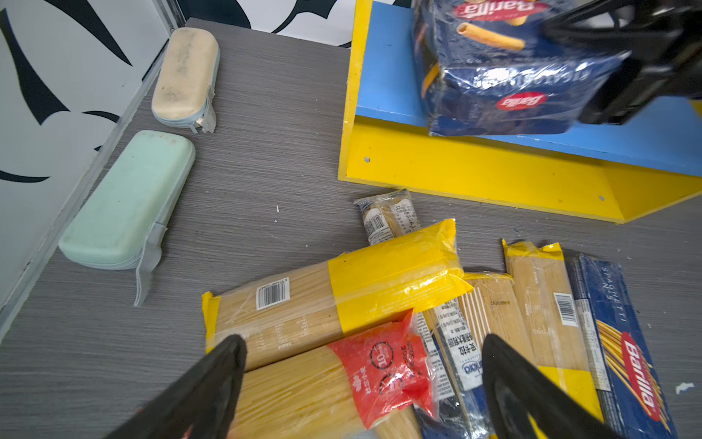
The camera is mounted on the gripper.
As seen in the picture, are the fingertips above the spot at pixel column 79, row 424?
yes

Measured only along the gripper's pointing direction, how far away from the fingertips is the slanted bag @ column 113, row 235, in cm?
16.8

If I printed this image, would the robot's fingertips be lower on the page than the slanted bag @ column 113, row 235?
yes

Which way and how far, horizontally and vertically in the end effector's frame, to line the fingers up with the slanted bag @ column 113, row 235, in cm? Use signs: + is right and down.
(-26.6, 5.5)

